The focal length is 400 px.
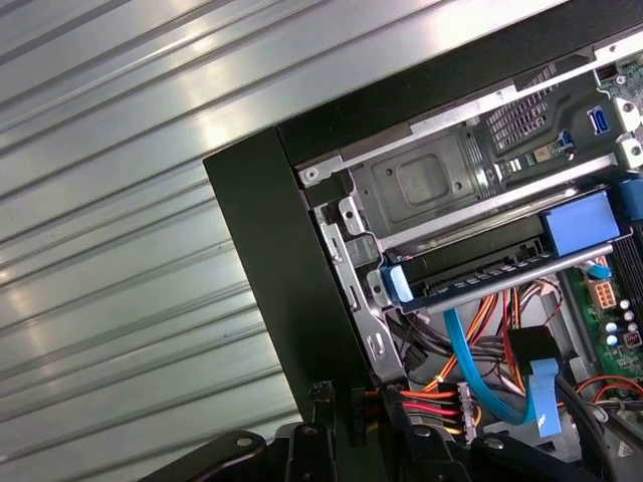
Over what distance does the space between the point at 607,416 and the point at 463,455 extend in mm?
243

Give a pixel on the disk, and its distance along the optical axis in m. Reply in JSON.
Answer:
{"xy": [482, 284], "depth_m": 0.183}

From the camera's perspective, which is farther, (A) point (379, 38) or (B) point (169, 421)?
(B) point (169, 421)

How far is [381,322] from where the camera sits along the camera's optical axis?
17.1cm

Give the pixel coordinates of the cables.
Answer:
[432, 399]

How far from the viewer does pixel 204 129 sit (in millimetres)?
346

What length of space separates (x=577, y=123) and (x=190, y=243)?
0.296 meters

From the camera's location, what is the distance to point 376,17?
32.4 cm

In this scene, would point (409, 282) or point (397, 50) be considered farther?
point (397, 50)

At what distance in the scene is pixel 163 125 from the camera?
35.0 cm

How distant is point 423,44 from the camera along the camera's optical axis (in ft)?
1.054

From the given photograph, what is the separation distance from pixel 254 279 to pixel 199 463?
0.086 meters

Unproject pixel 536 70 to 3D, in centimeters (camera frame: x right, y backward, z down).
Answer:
(8.4, -15.4, -6.9)

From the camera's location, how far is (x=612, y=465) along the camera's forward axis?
0.735 feet

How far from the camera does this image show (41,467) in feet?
1.250

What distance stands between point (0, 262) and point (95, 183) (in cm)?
12.4

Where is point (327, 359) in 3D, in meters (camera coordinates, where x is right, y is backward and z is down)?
(0.002, -0.169, 0.049)

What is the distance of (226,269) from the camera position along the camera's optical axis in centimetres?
35.2

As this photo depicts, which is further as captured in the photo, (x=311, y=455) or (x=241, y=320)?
(x=241, y=320)
